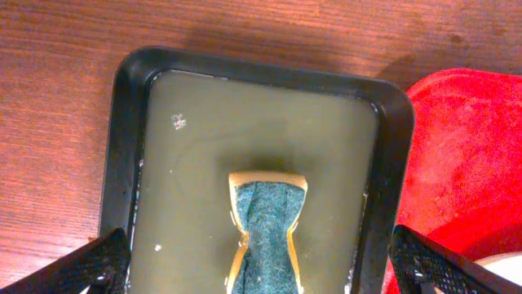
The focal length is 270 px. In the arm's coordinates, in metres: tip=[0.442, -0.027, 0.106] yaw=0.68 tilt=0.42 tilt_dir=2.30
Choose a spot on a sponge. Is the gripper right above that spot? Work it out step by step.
Sponge: at (267, 192)
Going straight down, the gripper lands at: (263, 194)
Gap right in the picture ~ 0.003 m
Gap up in the picture ~ 0.002 m
Picture right, in the arm's axes = (cos(yaw), sin(yaw)) = (cos(0.68), sin(0.68)) = (0.778, 0.629)
Picture up, in the arm's axes = (-sin(yaw), cos(yaw)) = (-0.629, 0.778)
Move = gap right * picture right + gap up * picture up = 0.003 * (0.778, 0.629) + 0.002 * (-0.629, 0.778) = (0.001, 0.003) m
Target = tip + move = (0.442, -0.027) + (0.001, 0.003) = (0.443, -0.024) m
Distance to move = sqrt(0.001**2 + 0.003**2) = 0.003 m
Lined up (within 0.02 m)? 0.003 < 0.02, so yes
